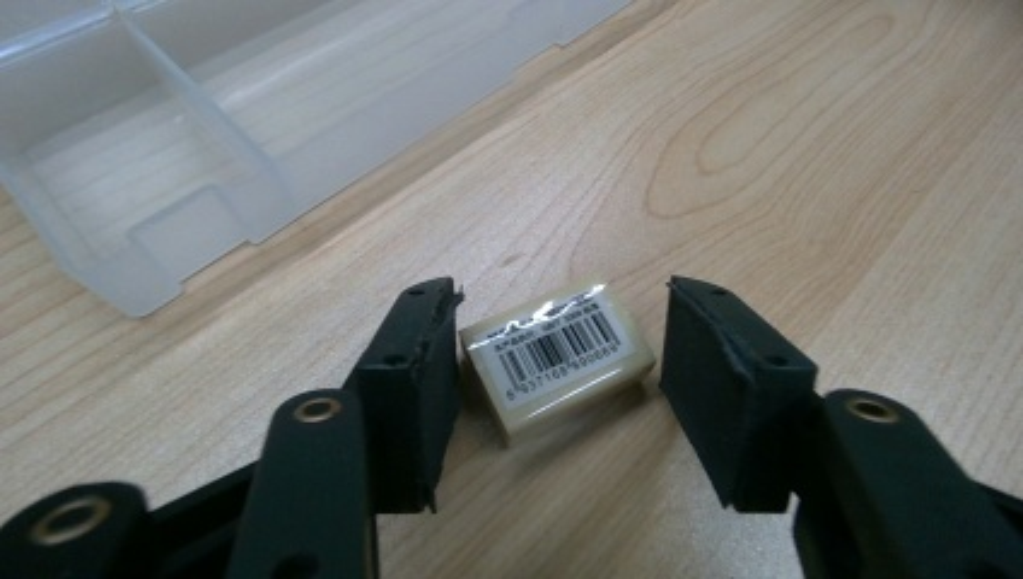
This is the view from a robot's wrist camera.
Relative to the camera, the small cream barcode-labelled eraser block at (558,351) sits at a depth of 0.102 metres.
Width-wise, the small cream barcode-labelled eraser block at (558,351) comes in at 0.030 metres.
